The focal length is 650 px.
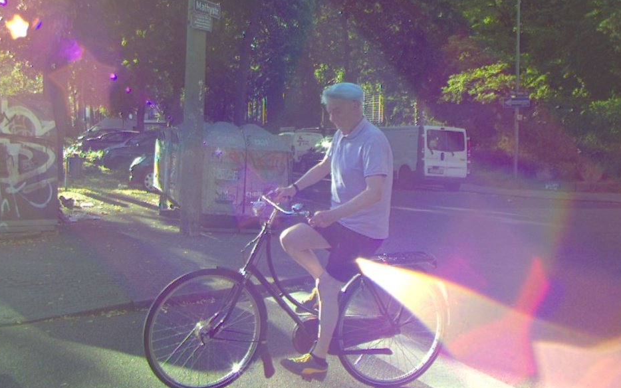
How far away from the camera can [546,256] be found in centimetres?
915

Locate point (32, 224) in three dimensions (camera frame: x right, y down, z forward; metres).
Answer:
(-3.77, 0.43, 8.50)

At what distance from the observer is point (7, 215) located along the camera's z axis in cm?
834

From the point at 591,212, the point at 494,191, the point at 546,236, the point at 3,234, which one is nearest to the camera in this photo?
the point at 3,234

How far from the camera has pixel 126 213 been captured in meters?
11.0

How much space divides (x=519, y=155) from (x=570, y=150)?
2292mm

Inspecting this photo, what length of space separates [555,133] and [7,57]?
1786 cm

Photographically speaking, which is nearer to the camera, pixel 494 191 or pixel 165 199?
pixel 165 199

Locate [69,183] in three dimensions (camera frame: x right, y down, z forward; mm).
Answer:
(-5823, -214, 15152)

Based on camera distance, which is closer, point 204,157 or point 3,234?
point 3,234

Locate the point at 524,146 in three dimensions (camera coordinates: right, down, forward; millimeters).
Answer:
(7047, -1624, 23883)

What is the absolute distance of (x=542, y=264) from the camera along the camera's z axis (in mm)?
8681

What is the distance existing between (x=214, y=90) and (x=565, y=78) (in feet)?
120

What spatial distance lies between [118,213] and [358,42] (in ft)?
73.4

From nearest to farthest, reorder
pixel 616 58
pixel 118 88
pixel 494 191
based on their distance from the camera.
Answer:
pixel 494 191
pixel 616 58
pixel 118 88

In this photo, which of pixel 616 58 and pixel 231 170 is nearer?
pixel 231 170

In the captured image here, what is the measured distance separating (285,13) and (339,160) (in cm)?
2182

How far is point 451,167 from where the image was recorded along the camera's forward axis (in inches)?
838

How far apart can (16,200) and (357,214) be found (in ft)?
20.7

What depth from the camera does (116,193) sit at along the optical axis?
1358 centimetres

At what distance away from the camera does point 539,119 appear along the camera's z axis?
28.1m

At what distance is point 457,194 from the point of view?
59.1 feet

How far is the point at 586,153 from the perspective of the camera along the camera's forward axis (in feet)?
78.5
